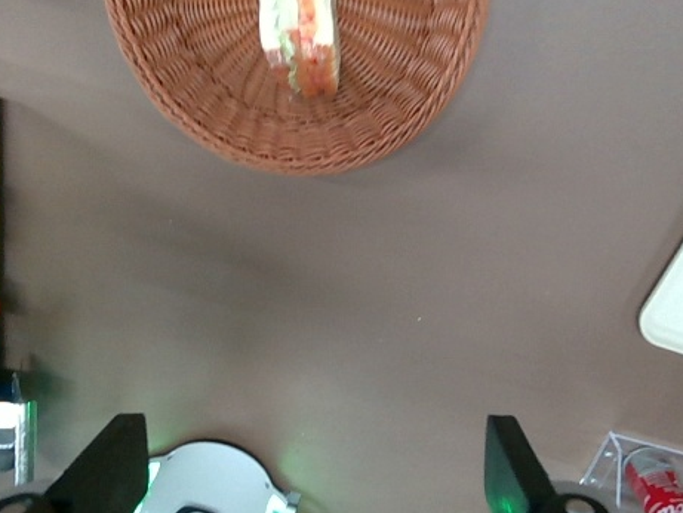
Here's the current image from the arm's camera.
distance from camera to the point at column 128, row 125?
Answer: Around 55 centimeters
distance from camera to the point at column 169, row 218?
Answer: Around 59 centimeters
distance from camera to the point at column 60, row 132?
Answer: Around 56 centimeters
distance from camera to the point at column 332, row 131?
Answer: Around 51 centimeters
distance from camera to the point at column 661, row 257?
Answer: Around 55 centimeters
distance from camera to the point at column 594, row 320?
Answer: Around 58 centimeters
